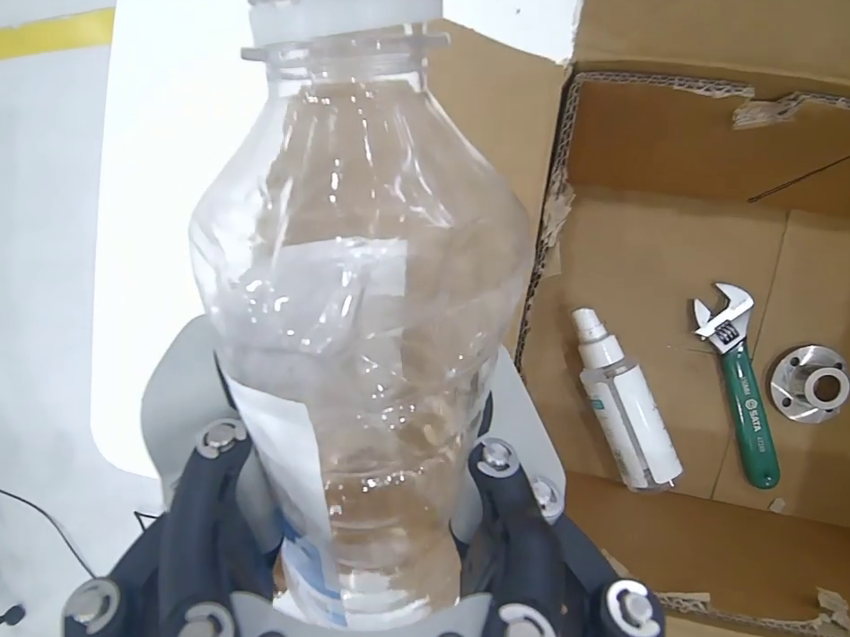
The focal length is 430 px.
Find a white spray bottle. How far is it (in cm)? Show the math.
Pixel: (628, 405)
Edge pixels: (582, 308), (659, 488)
Size in pixels = √((659 - 582)² + (488 - 308)²) = 196 px
True size ≈ 13.6 cm
Distance from the camera = focal length · true size / size in pixels = 430 · 13.6 / 196 = 29.8 cm
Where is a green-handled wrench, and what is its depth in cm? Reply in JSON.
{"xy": [740, 394], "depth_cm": 29.2}
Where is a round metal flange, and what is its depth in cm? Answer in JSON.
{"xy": [812, 382], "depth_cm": 27.0}
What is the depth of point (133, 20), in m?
0.41
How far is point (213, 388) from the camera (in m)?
0.11
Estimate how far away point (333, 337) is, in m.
0.07
